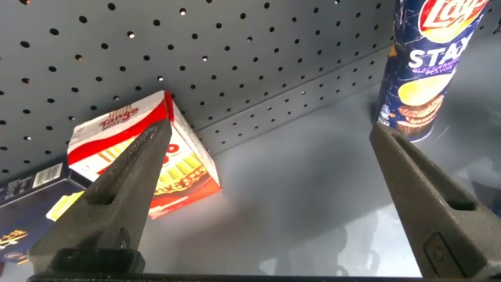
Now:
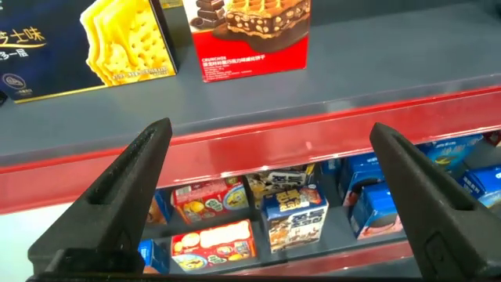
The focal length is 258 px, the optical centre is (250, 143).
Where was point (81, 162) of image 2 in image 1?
out of view
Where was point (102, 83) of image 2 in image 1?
out of view
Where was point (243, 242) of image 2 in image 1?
out of view
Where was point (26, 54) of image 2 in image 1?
out of view
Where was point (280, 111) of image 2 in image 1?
out of view
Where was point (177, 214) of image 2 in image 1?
out of view
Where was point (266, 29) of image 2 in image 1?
moved
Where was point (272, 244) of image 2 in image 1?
out of view
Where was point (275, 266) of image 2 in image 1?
out of view
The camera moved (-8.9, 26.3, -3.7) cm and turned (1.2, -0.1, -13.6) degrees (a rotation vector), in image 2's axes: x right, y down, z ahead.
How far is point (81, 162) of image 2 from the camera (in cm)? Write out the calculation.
In image 1: out of view, so can't triangulate
Depth: about 18.8 cm
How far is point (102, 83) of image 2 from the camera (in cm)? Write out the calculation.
In image 1: out of view, so can't triangulate
Depth: about 23.3 cm
